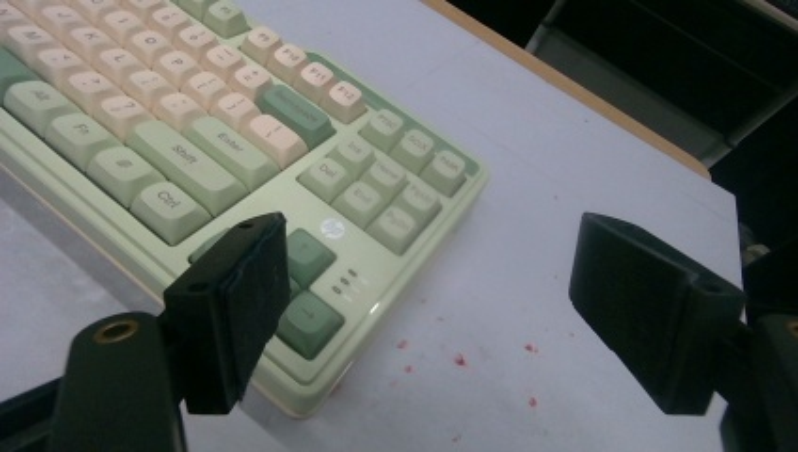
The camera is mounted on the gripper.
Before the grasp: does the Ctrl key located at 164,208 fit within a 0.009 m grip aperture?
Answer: No
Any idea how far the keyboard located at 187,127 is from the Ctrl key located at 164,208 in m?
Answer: It comes to 0.046 m.
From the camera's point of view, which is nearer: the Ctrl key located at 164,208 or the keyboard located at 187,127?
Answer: the Ctrl key
